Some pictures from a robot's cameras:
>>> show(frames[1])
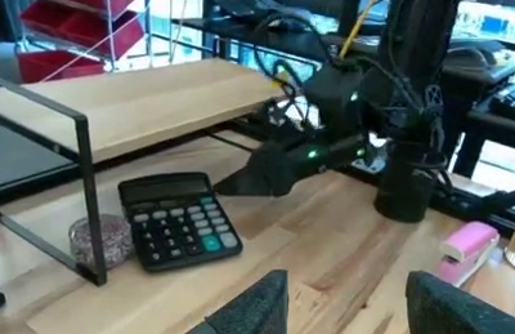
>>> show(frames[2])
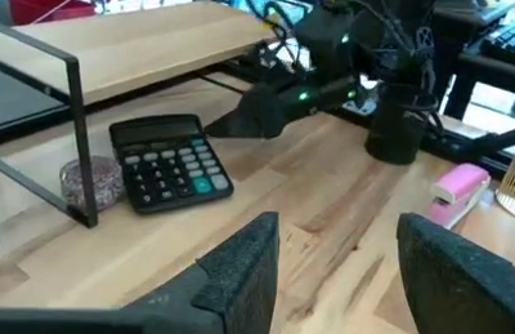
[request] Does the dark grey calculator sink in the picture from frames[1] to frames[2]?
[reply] No
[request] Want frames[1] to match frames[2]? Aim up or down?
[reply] Down
